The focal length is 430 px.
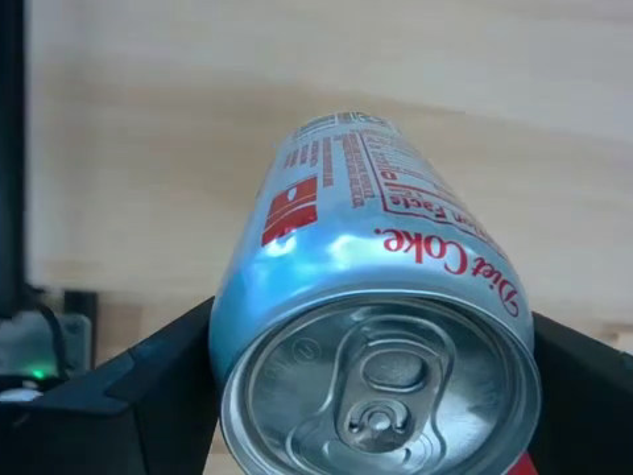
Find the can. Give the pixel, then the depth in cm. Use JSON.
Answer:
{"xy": [377, 330], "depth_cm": 7.1}

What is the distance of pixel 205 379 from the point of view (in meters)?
0.08

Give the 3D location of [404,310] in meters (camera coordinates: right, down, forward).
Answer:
(0.014, 0.012, 0.070)

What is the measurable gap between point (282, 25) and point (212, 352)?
16.1 cm

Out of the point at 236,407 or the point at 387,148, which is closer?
the point at 236,407

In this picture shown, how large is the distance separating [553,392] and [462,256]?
0.108ft

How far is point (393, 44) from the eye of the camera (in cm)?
20.0

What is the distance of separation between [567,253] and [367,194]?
213 mm

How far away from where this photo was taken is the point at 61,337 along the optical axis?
1.074 ft

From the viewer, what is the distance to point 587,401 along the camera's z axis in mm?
70

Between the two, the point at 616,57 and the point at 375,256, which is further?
the point at 616,57

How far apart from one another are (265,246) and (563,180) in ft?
0.70

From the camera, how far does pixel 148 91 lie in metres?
0.19

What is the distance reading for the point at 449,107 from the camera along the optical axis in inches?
8.34

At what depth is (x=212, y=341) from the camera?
7.8 cm

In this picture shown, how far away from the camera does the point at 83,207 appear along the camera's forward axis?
0.631 feet

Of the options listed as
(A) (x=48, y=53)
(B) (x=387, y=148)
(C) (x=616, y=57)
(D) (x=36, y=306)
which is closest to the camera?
(B) (x=387, y=148)

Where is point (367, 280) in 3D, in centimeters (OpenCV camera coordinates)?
(0.8, 0.7, 6.6)
